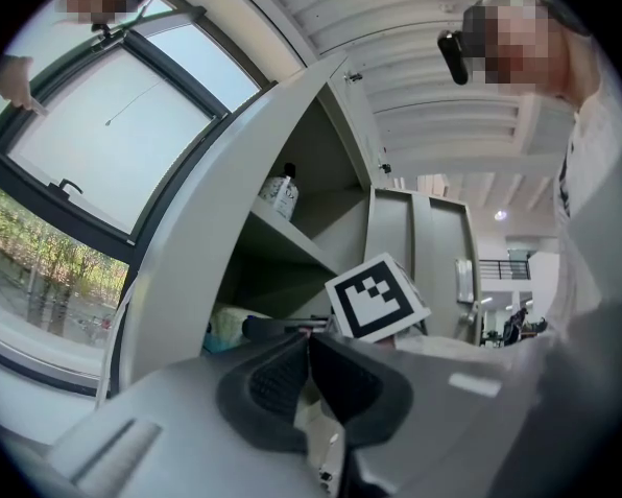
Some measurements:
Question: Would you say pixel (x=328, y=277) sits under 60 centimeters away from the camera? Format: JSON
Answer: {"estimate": true}

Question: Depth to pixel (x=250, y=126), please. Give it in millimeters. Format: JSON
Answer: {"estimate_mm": 80}

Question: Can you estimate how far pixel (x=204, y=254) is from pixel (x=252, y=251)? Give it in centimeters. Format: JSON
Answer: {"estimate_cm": 31.8}

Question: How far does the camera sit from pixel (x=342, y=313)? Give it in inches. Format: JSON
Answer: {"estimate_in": 4.9}

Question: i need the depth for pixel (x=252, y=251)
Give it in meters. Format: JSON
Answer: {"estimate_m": 0.365}

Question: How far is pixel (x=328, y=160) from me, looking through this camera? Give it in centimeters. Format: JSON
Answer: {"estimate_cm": 32.1}

